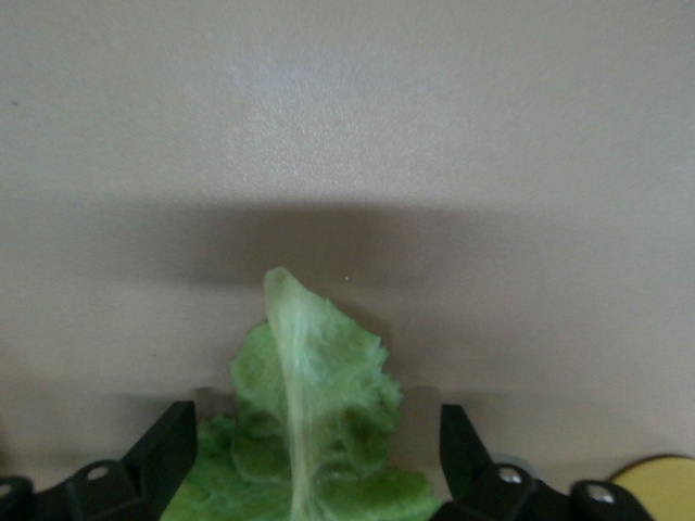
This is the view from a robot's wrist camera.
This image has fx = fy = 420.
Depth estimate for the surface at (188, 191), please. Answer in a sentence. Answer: The picture puts the surface at (188, 191) at a depth of 14.4 cm.
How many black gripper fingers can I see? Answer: Two
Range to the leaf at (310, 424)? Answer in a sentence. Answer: The leaf at (310, 424) lies at roughly 13.5 cm from the camera.
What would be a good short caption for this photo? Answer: Lettuce leaf between gripper fingers
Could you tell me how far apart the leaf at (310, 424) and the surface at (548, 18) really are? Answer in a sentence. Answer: distance from the leaf at (310, 424) to the surface at (548, 18) is roughly 15.5 cm
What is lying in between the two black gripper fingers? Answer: A green lettuce leaf
